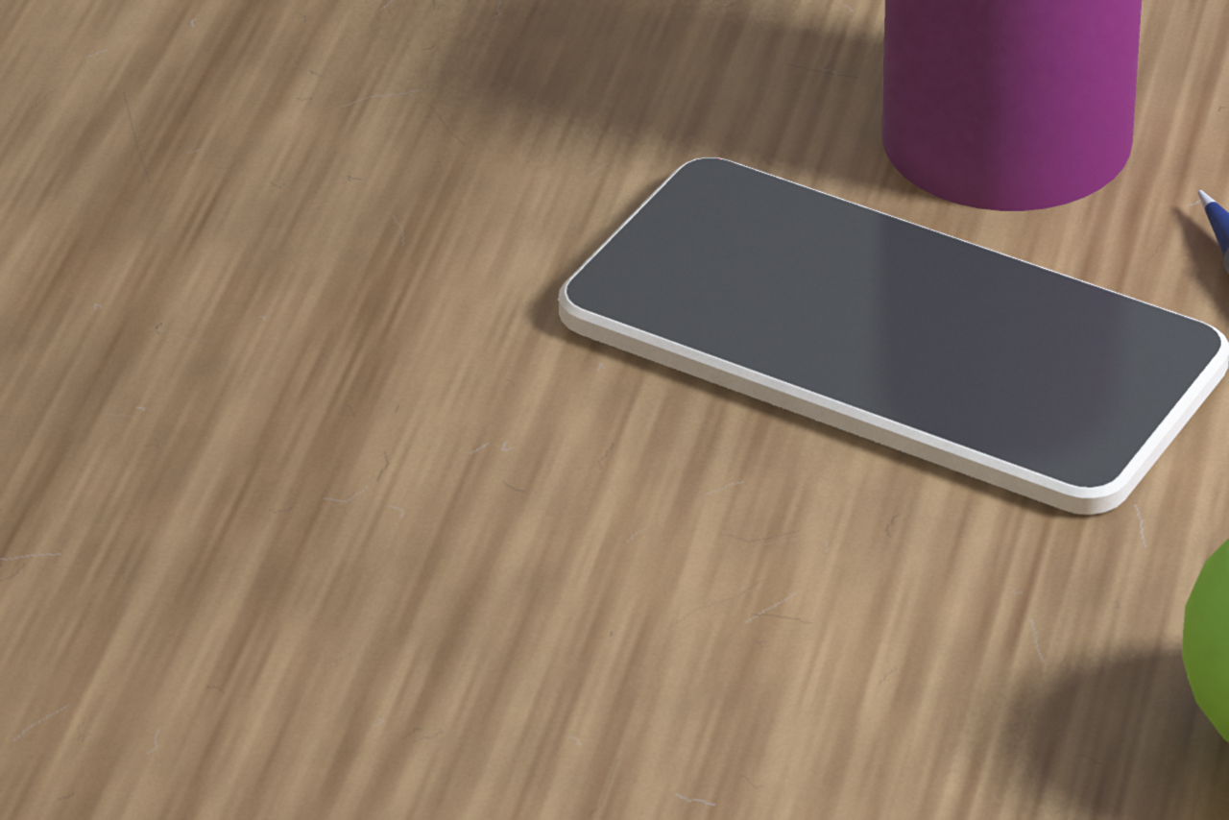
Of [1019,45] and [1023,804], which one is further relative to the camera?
[1019,45]

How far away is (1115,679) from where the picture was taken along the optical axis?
1.114 meters

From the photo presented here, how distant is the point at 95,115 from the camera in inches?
50.78

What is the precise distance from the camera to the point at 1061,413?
1175mm

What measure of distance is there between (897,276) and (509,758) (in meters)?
0.190

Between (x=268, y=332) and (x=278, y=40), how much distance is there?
127 mm

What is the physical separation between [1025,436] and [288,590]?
18.0cm

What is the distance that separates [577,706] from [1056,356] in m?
0.163

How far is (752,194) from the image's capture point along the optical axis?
124.5 centimetres

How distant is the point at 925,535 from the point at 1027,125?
13.3 cm

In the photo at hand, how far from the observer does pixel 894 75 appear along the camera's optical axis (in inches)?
49.22

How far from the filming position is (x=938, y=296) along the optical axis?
3.974 ft

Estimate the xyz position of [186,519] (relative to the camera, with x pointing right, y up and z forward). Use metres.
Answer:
(-0.102, -0.026, 1.162)

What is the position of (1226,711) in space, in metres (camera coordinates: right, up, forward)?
(0.134, -0.066, 1.067)

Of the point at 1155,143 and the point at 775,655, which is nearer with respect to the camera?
the point at 775,655

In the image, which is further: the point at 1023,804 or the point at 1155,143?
the point at 1155,143

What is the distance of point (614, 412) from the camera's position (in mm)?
1191

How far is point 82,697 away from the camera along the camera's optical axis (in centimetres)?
111.4

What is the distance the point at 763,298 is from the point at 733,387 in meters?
0.029

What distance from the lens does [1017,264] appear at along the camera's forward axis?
122.1 cm

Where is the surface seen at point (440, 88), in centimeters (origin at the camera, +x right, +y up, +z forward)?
(-4.6, 8.5, 129.7)
